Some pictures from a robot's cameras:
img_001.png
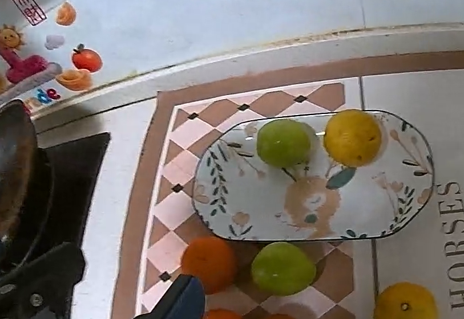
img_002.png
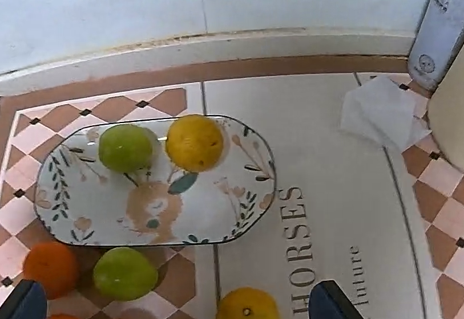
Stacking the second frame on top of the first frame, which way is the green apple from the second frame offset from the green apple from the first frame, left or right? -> left
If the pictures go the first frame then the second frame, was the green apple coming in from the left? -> no
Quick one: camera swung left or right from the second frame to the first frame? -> left
